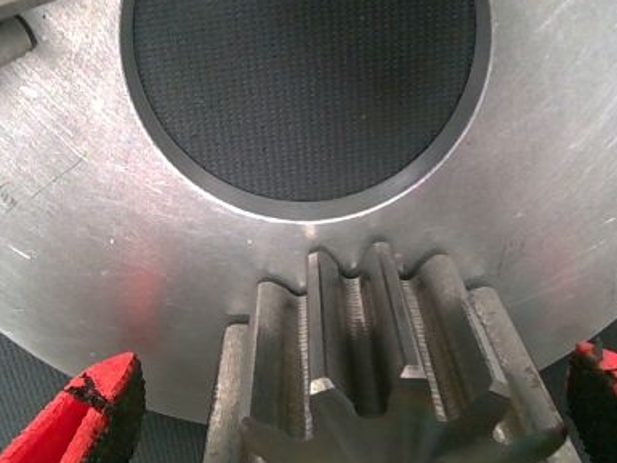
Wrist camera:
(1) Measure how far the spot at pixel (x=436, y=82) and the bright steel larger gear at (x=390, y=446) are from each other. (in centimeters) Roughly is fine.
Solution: 5 cm
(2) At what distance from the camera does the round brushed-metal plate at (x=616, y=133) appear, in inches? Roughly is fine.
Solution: 4 in
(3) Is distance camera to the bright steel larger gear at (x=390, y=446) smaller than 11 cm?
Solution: Yes
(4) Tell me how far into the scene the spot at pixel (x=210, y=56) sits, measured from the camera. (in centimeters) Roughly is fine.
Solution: 9 cm
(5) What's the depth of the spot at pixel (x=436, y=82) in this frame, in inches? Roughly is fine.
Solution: 4 in
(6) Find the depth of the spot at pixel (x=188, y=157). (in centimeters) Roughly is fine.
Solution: 10 cm
